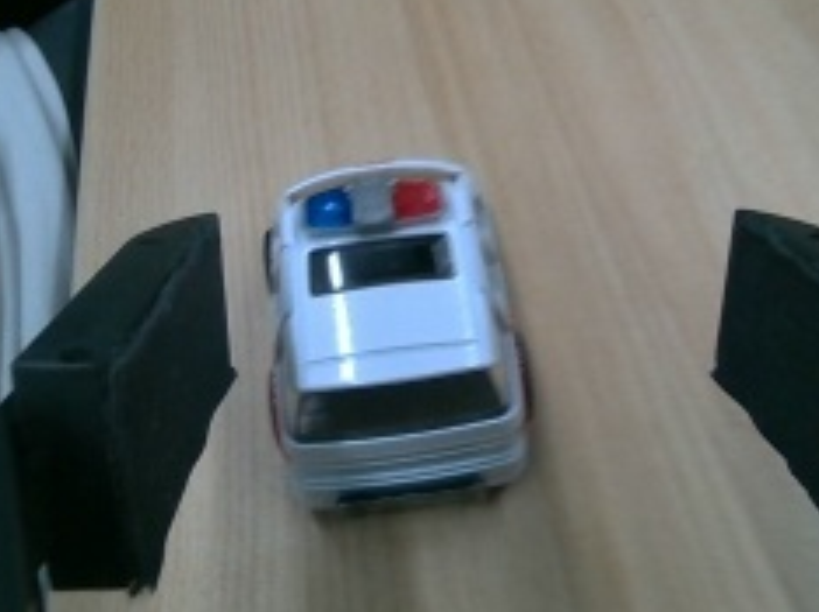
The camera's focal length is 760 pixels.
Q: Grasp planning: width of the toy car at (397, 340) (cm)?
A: Roughly 3.6 cm.
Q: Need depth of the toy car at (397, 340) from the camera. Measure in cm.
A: Estimated at 11.2 cm.
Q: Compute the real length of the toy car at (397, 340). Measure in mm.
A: It measures roughly 52 mm.
